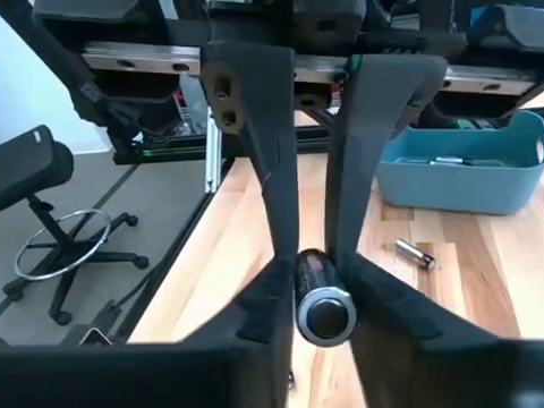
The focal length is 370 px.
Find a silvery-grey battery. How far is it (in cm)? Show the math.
Location: (407, 249)
Edge pixels: (396, 243), (434, 266)
Apparent size = sqrt((434 - 396)**2 + (266 - 243)**2) = 44 px
Physical size ~ 4.9 cm
Distance = focal length * physical size / apparent size = 370 * 4.9 / 44 = 41.2 cm
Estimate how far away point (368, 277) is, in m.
0.09
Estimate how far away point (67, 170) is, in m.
1.49
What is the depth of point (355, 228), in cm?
11.9
